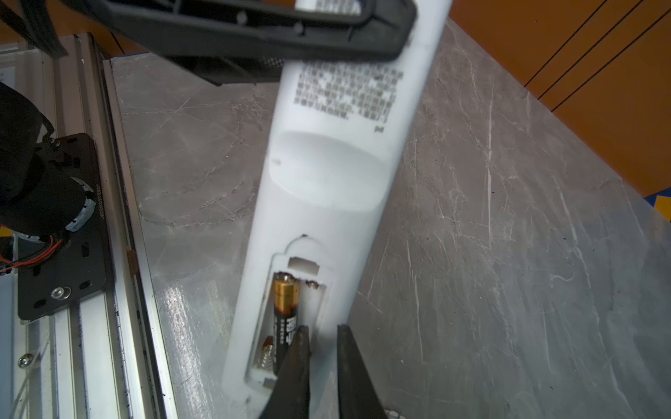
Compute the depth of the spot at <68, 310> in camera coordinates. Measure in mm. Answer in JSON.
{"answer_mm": 225}
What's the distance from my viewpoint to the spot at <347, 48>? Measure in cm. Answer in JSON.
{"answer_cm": 7.0}
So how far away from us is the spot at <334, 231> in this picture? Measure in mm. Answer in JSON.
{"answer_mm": 86}
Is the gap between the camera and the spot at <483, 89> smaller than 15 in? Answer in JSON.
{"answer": false}
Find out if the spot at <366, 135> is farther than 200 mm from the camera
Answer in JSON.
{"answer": false}
